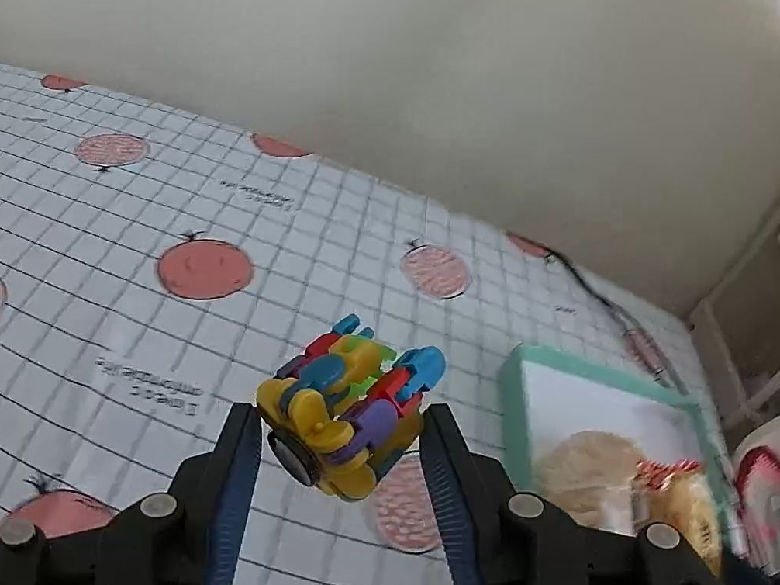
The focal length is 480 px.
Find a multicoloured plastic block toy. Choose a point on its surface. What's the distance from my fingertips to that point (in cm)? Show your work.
Where the fingertips would meet: pixel (335, 419), depth ≈ 13.1 cm
Multicoloured plastic block toy: pixel (339, 421), depth ≈ 10.1 cm
Ahead = object depth - fingertip depth = 10.1 - 13.1 = -3.0 cm
Right of the fingertips ≈ 0.1 cm
Down from the fingertips ≈ -0.7 cm
Total distance = √(ahead² + right² + down²) = √((-3.0)² + 0.1² + (-0.7)²) = 3.1 cm
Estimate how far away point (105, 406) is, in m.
0.244
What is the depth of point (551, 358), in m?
0.345
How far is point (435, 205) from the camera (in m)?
0.496
